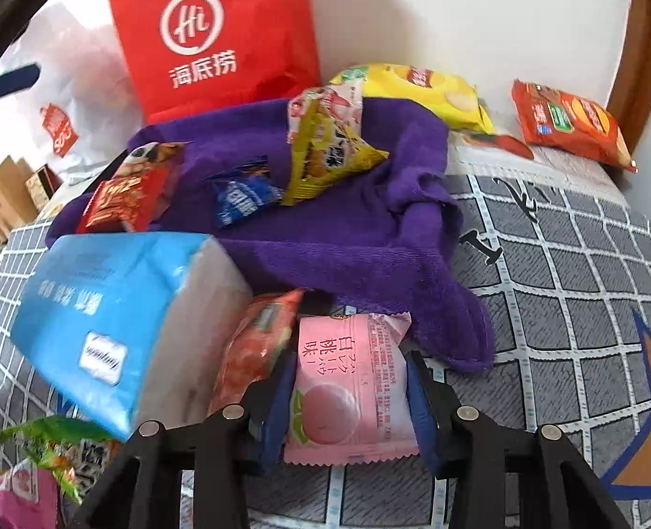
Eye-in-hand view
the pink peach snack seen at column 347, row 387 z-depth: 9.8 cm
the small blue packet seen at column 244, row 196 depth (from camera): 18.6 cm
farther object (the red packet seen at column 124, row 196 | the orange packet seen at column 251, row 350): the red packet
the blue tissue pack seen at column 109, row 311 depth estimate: 8.8 cm
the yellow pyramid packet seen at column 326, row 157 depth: 17.9 cm
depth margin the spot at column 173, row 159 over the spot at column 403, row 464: 9.6 cm
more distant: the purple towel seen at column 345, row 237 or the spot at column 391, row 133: the spot at column 391, row 133
